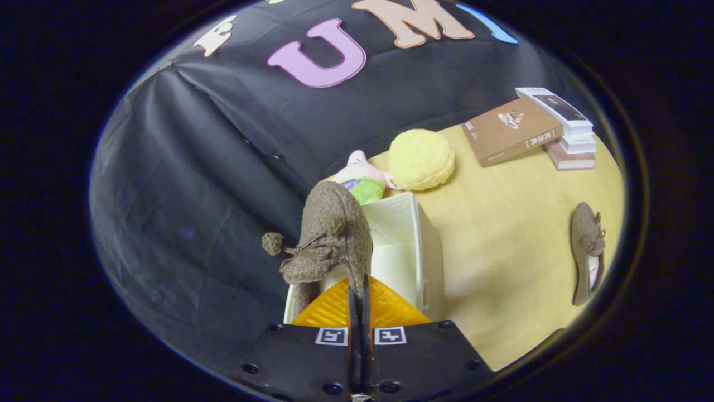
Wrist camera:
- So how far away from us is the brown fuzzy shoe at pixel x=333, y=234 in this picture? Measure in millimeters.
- Its depth is about 138 mm.
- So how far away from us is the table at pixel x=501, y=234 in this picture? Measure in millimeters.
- Its depth is about 268 mm.
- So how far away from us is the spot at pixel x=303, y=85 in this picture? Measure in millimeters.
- Its depth is about 488 mm.
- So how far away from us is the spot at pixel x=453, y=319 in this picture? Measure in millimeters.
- Its depth is about 232 mm.
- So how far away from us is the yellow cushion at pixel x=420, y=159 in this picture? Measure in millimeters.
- Its depth is about 350 mm.
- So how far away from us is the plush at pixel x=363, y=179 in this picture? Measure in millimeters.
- Its depth is about 416 mm.
